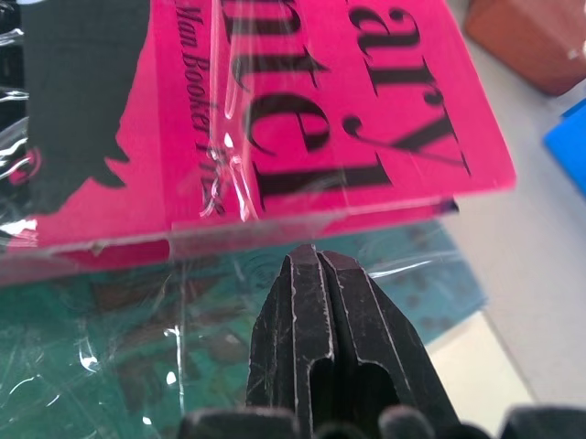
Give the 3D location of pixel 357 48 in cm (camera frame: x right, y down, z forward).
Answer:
(2.3, -5.9, 12.3)

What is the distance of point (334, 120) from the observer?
120 mm

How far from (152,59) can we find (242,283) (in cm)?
8.1

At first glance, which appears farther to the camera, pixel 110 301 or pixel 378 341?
pixel 110 301

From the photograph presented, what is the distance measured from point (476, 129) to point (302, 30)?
7.5cm

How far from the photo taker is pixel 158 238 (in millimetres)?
96

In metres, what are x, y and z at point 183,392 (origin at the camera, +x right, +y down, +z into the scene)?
(-0.034, 0.056, 0.115)

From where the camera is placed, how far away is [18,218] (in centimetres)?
8.7

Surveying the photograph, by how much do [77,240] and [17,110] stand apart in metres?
0.04

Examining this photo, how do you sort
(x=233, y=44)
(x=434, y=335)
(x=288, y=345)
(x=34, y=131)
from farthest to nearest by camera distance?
(x=434, y=335) → (x=233, y=44) → (x=34, y=131) → (x=288, y=345)

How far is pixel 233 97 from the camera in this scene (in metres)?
0.11

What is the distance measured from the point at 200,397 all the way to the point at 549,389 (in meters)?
0.20

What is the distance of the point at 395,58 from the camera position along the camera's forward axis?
0.13 metres

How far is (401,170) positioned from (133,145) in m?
0.08

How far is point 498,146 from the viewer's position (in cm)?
13.7

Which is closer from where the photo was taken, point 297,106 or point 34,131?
point 34,131

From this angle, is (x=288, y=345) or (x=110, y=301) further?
(x=110, y=301)

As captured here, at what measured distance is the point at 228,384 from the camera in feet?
0.39

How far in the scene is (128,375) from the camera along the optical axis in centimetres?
11.3

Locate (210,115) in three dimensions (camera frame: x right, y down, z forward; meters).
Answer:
(-0.024, -0.031, 0.108)

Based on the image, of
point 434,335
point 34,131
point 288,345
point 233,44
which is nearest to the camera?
point 288,345

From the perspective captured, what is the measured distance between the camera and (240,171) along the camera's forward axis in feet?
0.35

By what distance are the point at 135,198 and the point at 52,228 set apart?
0.068 feet
